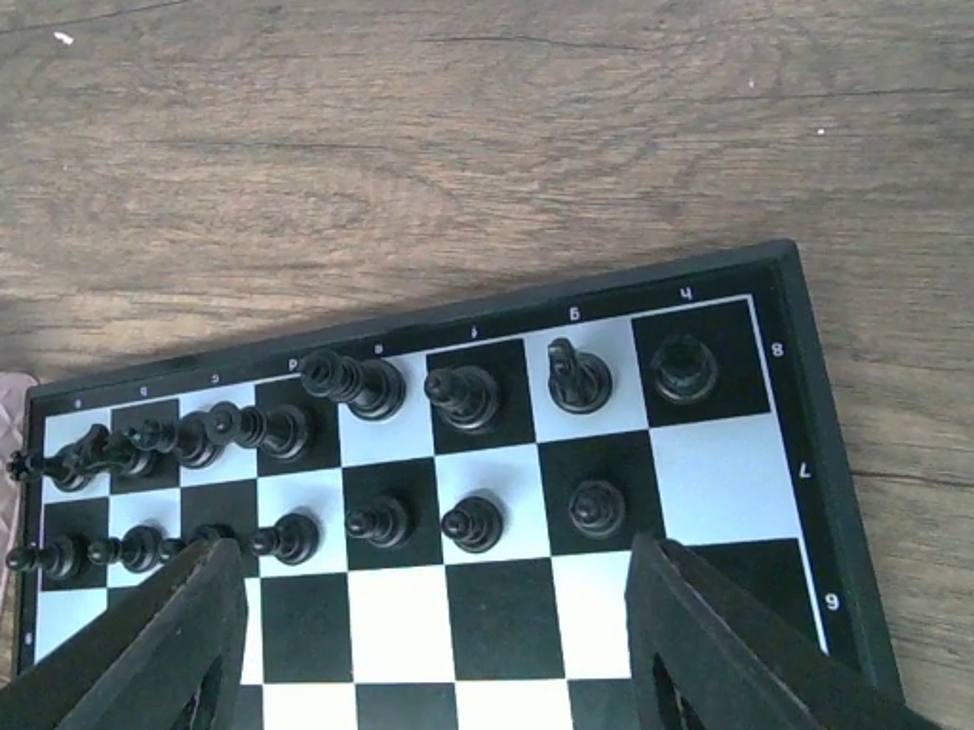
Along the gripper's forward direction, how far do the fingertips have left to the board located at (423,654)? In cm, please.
8.0 centimetres ahead.
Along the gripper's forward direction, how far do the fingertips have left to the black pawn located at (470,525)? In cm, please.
8.5 centimetres ahead.
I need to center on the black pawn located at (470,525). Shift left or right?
From what I can see, right.
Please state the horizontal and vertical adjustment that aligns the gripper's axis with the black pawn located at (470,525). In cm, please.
Move 1.0 centimetres right and 6.4 centimetres down.
